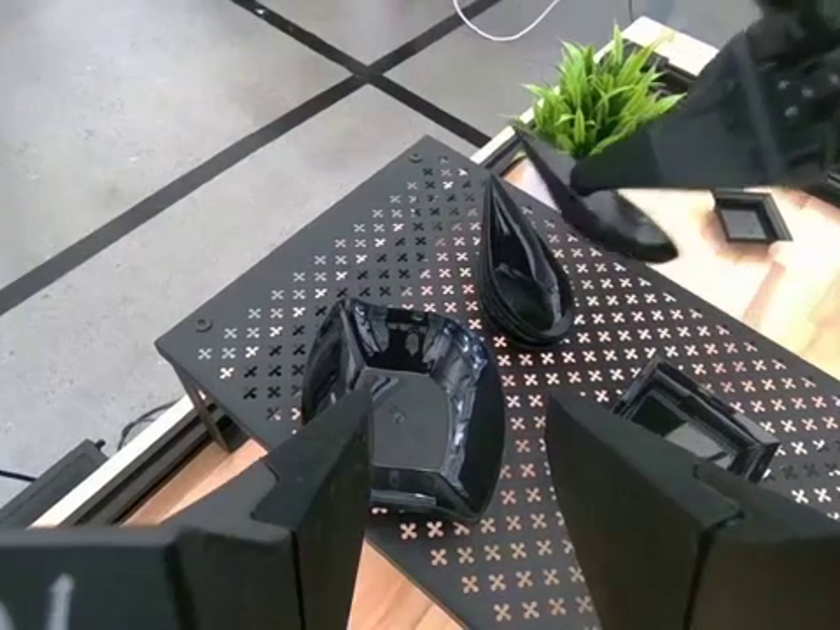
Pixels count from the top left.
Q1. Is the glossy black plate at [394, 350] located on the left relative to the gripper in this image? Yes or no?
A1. yes

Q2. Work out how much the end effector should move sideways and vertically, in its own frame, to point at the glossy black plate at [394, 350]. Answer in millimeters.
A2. 19 left and 47 down

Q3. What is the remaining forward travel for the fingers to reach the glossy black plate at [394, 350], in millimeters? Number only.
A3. 145

